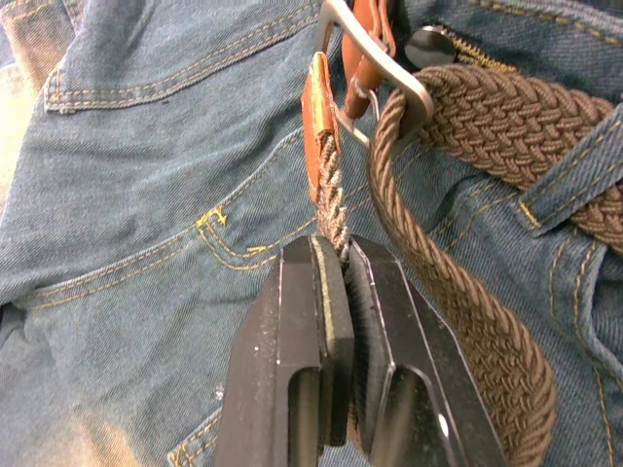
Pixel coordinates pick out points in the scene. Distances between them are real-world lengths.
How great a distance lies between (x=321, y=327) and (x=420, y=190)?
76mm

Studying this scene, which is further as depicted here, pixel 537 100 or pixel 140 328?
pixel 140 328

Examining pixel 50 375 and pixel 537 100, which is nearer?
pixel 537 100

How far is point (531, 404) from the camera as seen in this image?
0.300 ft

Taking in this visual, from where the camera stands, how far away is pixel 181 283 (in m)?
0.18

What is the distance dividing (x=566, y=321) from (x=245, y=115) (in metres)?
0.14

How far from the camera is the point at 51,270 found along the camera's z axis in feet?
0.63

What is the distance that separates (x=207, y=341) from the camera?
170 millimetres

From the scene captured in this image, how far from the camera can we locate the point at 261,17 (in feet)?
0.60

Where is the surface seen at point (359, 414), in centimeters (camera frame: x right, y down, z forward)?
(0.9, 3.3, 6.8)

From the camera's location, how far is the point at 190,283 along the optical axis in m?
0.18

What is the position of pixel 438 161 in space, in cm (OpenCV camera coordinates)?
(4.1, -2.2, 12.0)

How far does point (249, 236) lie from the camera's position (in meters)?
0.17

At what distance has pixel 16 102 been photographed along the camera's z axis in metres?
0.26

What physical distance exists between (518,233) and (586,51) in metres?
0.05

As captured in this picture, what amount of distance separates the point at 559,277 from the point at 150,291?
6.52 inches

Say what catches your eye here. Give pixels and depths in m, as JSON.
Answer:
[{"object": "buckle", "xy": [376, 64], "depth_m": 0.103}, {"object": "belt", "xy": [487, 118], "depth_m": 0.104}]
